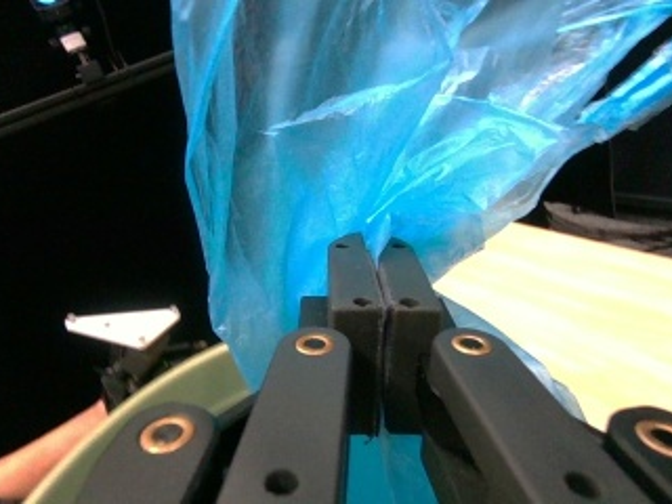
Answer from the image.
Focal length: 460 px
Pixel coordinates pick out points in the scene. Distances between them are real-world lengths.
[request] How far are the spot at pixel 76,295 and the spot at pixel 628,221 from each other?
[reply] 169.8 cm.
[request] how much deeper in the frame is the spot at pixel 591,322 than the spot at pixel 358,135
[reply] 33.2 cm.
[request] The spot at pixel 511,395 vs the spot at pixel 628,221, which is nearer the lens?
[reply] The spot at pixel 511,395.
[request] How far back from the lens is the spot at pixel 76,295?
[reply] 103.1 cm.
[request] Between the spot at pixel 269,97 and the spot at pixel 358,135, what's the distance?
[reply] 2.7 cm.
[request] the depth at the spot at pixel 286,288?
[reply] 13.9 cm.
